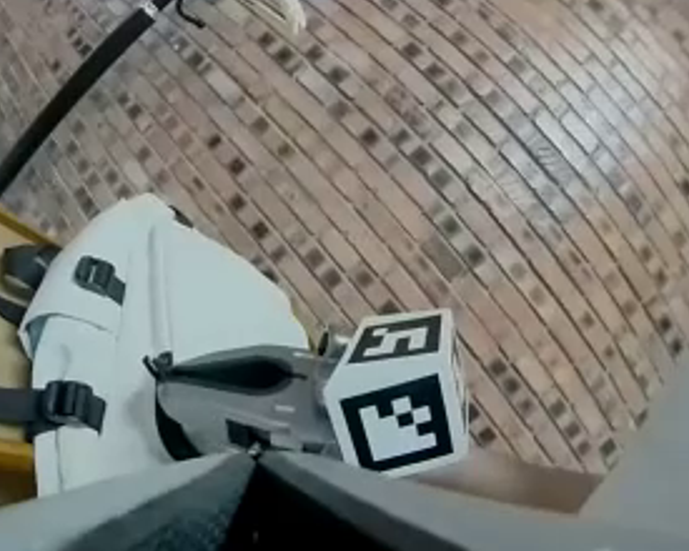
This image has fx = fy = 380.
Depth reading at the bag at pixel column 169, row 306?
Options: 480 mm | 991 mm | 334 mm | 690 mm
334 mm
How far away does the spot at pixel column 484, row 118 sit from the point where this was shot?
Options: 910 mm | 1573 mm
910 mm
Estimate the true distance between the spot at pixel column 146, row 414 and the spot at pixel column 224, row 164.
Options: 800 mm | 470 mm
800 mm
